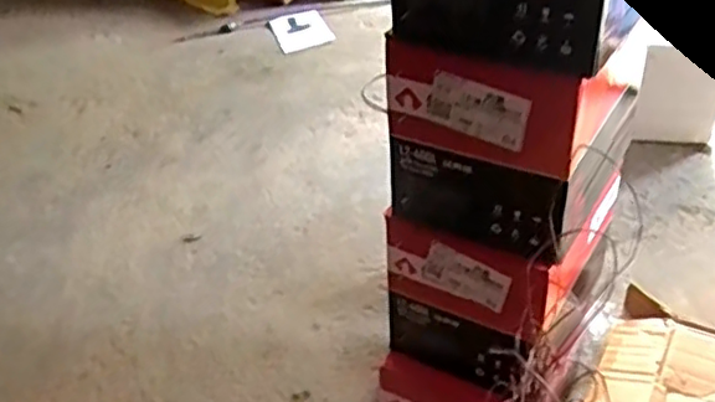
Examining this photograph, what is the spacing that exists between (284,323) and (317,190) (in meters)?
0.353

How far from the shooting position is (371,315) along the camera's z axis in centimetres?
121.2

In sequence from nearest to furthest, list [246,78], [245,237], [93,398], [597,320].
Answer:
[597,320]
[93,398]
[245,237]
[246,78]

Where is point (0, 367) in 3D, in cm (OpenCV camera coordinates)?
(-58.2, 27.2, 123.2)

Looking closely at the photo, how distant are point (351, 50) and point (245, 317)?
2.751 feet

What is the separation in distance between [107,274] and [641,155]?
3.340ft

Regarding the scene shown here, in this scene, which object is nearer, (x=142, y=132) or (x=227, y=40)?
(x=142, y=132)

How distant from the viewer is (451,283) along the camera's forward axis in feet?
2.570

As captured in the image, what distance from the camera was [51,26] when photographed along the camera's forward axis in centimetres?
216.9

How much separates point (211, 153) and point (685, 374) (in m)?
1.021

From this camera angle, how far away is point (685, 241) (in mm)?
1280

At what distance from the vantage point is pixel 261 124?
5.485 ft

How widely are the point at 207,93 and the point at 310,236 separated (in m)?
0.573

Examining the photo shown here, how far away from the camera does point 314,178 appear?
5.004 feet

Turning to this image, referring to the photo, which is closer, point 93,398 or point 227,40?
point 93,398

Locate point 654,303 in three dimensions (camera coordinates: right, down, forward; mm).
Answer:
(397, 137, 1008)

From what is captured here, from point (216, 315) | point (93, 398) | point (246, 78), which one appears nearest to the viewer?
point (93, 398)

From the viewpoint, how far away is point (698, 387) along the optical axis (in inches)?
35.48

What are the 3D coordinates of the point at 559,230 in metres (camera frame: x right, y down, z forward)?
(0.185, 0.027, 0.692)

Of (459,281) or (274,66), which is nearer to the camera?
(459,281)

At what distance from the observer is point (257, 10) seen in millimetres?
2052

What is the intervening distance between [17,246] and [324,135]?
0.646 metres

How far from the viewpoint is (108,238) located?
1.414 meters
